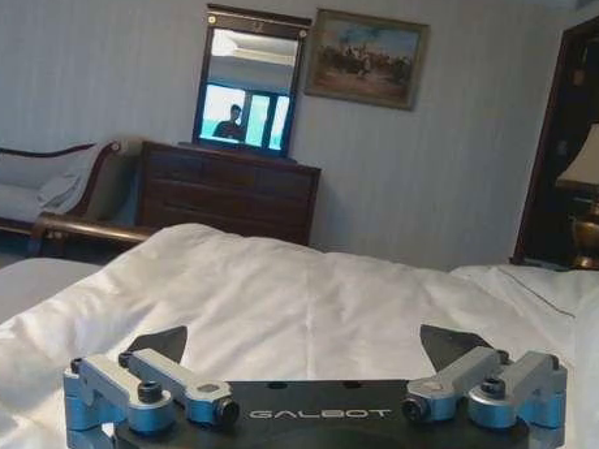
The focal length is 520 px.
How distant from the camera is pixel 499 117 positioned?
377.2 cm

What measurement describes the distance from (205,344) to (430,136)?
324.7 cm

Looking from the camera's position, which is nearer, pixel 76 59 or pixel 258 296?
pixel 258 296

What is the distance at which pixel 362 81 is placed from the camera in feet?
12.175

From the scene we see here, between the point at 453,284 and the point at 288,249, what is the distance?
53.1 cm

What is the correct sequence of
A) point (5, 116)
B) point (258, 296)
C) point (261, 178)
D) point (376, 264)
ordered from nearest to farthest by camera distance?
point (258, 296)
point (376, 264)
point (261, 178)
point (5, 116)

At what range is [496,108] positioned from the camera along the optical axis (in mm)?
3764

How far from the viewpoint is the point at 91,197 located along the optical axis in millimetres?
3091

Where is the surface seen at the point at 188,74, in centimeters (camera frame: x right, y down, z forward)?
(-80.9, -108.6, 367.3)

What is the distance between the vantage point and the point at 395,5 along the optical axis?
3.649 m

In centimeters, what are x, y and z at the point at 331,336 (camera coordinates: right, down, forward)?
(5.8, 20.9, 97.0)

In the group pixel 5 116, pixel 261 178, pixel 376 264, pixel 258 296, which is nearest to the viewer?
pixel 258 296

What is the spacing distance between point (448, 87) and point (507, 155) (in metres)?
0.657

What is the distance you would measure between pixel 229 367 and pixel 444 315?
0.685 meters

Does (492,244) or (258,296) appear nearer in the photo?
(258,296)

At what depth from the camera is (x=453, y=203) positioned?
3845 mm

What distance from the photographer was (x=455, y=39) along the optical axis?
3693 mm

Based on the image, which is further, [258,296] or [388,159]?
[388,159]

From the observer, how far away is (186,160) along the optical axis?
3289mm

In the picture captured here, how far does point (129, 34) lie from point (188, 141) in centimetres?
86.8

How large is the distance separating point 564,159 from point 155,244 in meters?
3.121

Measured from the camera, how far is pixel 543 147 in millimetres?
3655

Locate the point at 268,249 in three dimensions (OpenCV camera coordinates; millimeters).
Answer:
(-100, 79, 1649)
